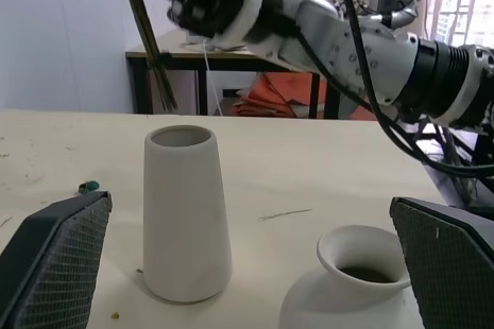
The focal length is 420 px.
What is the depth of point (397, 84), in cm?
32.7
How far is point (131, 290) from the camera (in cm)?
38.1
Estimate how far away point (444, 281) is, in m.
0.079
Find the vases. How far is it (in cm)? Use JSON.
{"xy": [186, 212], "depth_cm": 31.6}
